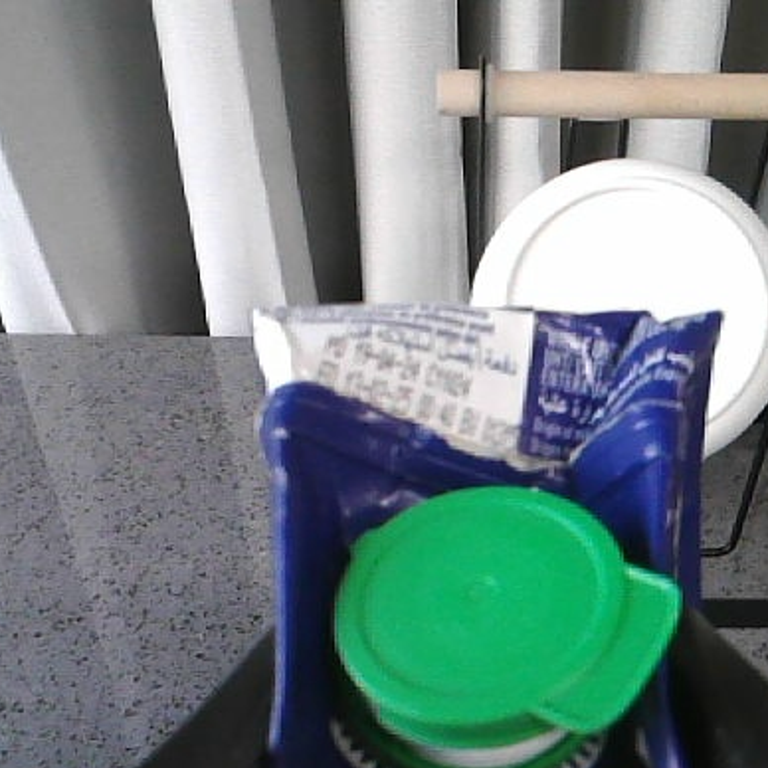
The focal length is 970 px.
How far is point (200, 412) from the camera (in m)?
0.45
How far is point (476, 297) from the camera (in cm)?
26.5
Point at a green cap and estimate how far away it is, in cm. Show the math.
Position in the image: (495, 622)
Endpoints: (335, 617), (675, 617)
Size in the image = 675 - 335 = 340 px
Actual size ≈ 3.2 cm
Distance = focal length · actual size / size in the image = 970 · 3.2 / 340 = 9.1 cm
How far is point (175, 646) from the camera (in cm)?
33.9
